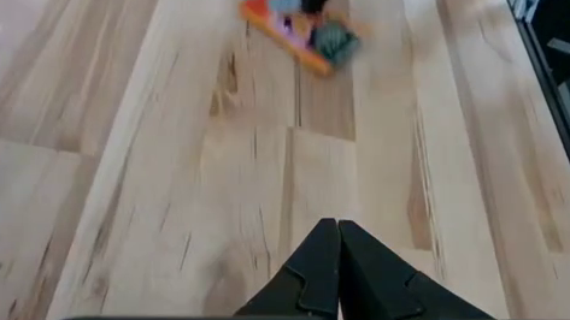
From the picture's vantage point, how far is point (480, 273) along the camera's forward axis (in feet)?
0.69

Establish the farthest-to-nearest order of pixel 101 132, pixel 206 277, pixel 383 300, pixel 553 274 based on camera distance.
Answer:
pixel 553 274 → pixel 101 132 → pixel 206 277 → pixel 383 300

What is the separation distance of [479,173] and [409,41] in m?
0.12

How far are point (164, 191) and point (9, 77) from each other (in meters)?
0.10

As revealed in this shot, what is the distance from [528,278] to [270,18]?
9.10 inches

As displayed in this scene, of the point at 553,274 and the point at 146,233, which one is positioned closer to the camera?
the point at 146,233

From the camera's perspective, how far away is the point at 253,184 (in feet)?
0.66

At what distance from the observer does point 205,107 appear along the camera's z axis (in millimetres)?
219

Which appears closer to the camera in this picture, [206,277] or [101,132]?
[206,277]

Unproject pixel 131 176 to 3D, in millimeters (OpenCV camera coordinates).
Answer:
(-71, 8, 187)

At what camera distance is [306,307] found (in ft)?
0.20

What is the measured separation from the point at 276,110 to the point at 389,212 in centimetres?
8.8

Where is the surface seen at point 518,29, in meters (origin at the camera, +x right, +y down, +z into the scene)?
(0.230, -0.129, 0.373)

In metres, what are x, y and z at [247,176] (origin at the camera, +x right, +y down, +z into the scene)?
(-0.019, 0.008, 0.204)

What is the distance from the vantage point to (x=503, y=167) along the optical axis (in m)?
0.26

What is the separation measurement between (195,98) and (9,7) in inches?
4.26

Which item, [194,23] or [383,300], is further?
[194,23]

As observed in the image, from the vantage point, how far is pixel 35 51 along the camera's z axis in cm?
20.8

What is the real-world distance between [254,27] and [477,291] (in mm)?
212

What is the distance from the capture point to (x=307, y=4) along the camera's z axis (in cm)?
27.3

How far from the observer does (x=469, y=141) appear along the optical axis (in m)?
0.27

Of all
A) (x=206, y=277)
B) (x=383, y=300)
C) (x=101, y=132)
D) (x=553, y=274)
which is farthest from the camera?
(x=553, y=274)

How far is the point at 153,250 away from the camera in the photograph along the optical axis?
172 millimetres
